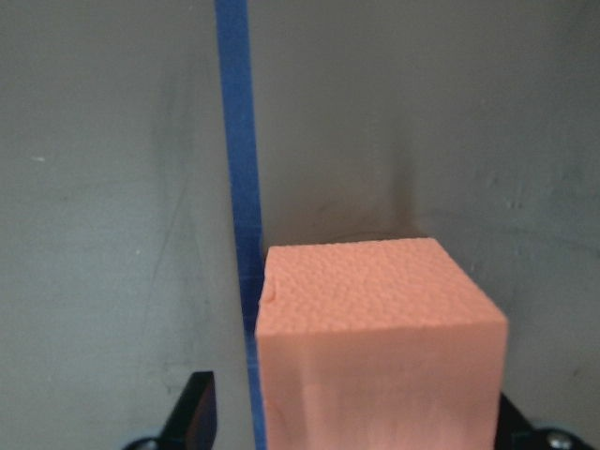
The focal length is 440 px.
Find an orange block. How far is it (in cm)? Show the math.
Position in the image: (382, 342)
Endpoints: (258, 344), (504, 344)
Apparent size = 504 - 258 = 246 px
Physical size ≈ 6.1 cm
Depth = focal length * physical size / apparent size = 440 * 6.1 / 246 = 10.9 cm
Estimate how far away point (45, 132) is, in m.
0.145
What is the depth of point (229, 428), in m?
0.109
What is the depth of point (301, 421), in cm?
11.0
